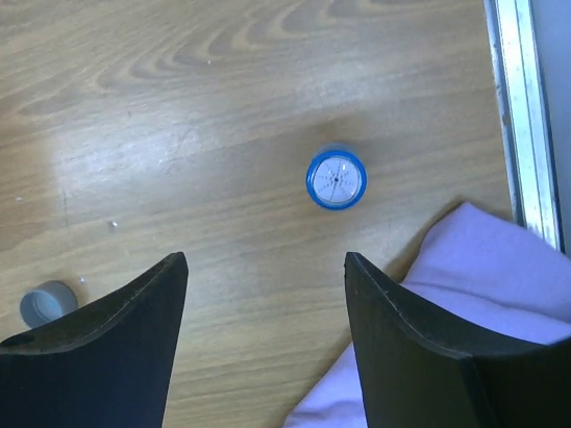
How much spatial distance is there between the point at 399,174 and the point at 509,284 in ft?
0.276

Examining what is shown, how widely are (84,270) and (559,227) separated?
0.304 m

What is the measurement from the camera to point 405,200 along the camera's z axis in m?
0.242

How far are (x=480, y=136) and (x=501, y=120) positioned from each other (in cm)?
1.4

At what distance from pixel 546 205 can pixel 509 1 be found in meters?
0.118

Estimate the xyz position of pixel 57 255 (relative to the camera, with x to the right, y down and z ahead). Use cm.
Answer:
(-15.6, 2.8, 27.6)

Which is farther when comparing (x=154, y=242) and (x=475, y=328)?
(x=154, y=242)

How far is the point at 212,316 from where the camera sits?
0.273 m

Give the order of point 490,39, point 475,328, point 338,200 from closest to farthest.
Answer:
1. point 475,328
2. point 338,200
3. point 490,39

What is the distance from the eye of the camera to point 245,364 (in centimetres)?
27.8

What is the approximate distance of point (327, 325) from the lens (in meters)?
0.265

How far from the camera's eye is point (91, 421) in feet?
0.244

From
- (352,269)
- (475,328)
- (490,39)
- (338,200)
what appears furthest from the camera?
(490,39)

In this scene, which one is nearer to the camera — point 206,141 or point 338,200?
point 338,200

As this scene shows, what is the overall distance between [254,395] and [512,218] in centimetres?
20.1

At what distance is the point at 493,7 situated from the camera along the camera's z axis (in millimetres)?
218

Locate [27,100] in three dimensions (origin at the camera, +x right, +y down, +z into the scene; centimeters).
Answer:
(-16.4, -7.2, 25.4)

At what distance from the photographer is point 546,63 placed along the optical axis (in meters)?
0.221

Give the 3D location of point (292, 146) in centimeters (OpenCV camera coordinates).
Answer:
(0.4, -4.0, 24.2)

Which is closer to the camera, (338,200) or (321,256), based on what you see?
(338,200)

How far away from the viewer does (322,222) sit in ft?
0.821

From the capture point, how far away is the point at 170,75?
0.241 metres

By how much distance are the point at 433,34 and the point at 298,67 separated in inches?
2.97
